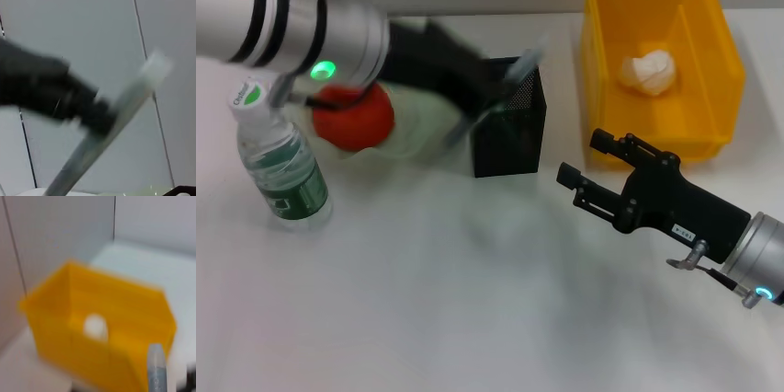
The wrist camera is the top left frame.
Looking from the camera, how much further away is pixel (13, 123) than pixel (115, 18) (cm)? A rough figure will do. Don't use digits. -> twenty-five centimetres
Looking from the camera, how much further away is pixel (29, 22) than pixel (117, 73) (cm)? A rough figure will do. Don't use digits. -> fifteen centimetres
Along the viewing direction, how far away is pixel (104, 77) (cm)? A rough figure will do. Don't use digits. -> sixty-nine centimetres
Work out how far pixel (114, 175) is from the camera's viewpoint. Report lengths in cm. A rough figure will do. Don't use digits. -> seventy-two centimetres
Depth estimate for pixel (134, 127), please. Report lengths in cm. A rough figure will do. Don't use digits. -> sixty-six centimetres
